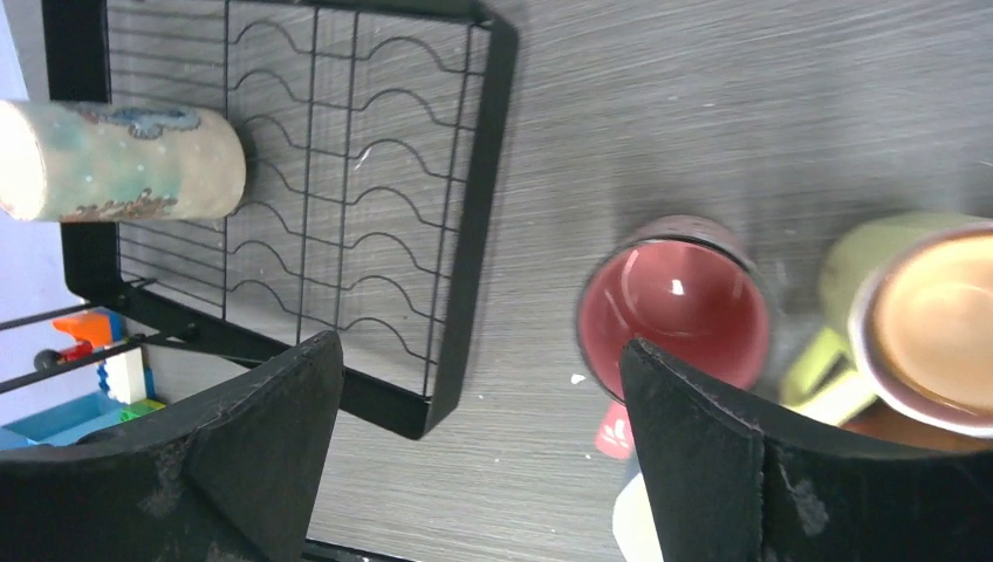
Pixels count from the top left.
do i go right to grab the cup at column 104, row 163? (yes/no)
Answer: no
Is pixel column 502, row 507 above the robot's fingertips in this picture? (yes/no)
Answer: no
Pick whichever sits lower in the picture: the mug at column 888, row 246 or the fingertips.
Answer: the fingertips
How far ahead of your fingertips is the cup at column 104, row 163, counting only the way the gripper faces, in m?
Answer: 0.191m
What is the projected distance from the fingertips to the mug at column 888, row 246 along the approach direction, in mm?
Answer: 64mm
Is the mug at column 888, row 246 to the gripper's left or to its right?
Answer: right
